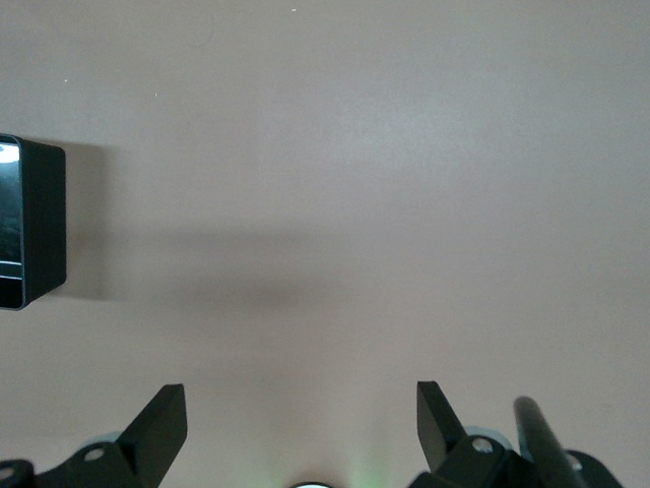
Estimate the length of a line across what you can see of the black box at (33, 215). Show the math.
Actual size ≈ 22.3 cm
Edges: (33, 141), (33, 300)
Apparent size = 300 − 141 = 159 px
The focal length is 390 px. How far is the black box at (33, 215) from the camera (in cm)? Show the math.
Depth = focal length × actual size ÷ apparent size = 390 × 22.3 ÷ 159 = 54.7 cm
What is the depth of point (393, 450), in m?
0.695
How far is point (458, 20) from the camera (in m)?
0.567
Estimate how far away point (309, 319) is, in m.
0.654
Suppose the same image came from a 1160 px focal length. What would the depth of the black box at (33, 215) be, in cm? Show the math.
Depth = focal length × actual size ÷ apparent size = 1160 × 22.3 ÷ 159 = 162.7 cm
